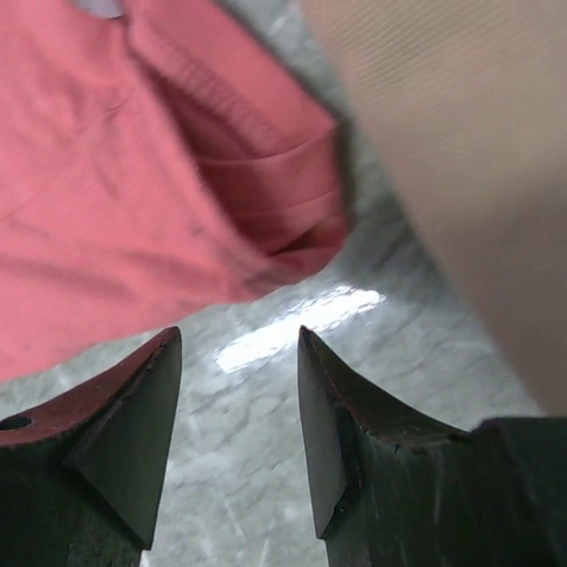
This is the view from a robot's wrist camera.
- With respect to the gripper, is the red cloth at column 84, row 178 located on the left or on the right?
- I'm going with left.
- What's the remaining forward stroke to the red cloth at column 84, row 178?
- The red cloth at column 84, row 178 is 0.071 meters ahead.
